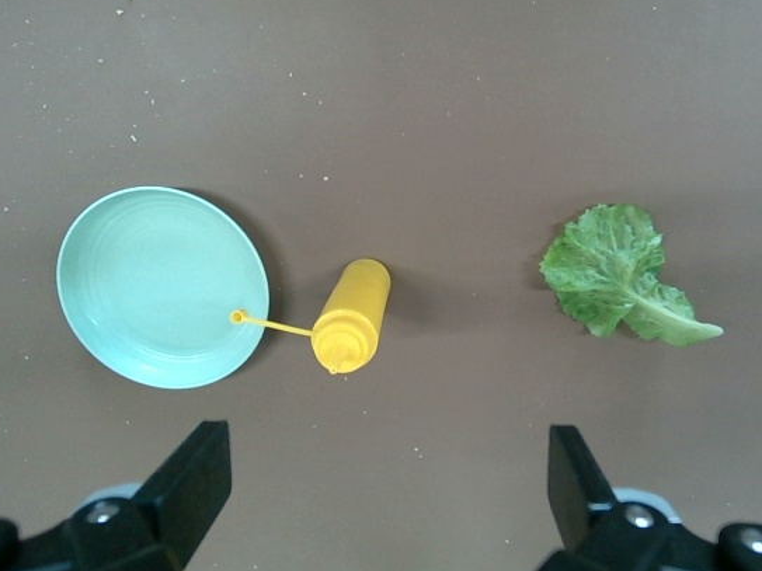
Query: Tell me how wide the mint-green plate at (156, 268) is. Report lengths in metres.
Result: approx. 0.199 metres
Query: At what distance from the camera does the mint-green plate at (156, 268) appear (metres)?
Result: approx. 0.519 metres
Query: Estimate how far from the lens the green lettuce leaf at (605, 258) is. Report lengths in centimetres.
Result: approx. 49.5 centimetres
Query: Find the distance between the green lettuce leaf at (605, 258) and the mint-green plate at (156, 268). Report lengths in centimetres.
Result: approx. 42.4 centimetres
